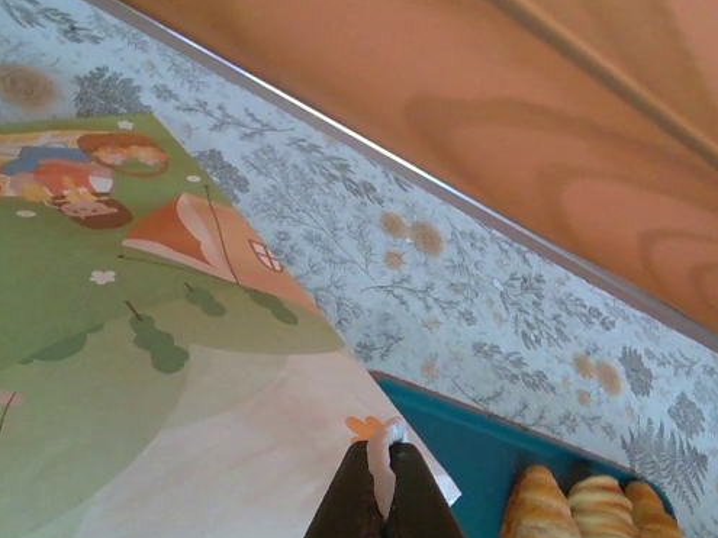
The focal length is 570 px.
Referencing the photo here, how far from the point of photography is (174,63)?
0.490m

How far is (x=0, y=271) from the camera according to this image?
0.858ft

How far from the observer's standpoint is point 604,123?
0.559 meters

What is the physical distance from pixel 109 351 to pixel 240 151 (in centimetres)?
27.6

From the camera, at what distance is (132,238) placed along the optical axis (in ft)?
0.980

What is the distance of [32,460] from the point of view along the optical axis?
0.689ft

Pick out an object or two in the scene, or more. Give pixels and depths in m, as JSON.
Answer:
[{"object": "tray", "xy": [479, 457], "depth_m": 0.468}, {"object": "green printed panel", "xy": [65, 305], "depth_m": 0.257}]

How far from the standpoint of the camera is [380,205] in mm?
547

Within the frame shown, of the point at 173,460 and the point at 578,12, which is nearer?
the point at 173,460

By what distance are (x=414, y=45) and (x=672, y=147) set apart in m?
0.286

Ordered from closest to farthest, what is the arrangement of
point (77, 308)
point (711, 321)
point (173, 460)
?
point (173, 460)
point (77, 308)
point (711, 321)

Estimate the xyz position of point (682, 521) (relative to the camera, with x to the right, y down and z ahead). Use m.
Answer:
(0.335, 0.261, 0.571)

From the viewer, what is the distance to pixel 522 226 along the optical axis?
0.677 metres

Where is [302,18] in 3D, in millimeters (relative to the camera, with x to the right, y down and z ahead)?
(-50, -224, 506)

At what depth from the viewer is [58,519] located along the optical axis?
7.99 inches

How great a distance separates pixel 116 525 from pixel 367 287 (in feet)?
1.018

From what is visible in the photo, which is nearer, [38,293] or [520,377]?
[38,293]

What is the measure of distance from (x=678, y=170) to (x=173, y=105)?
50.8 centimetres
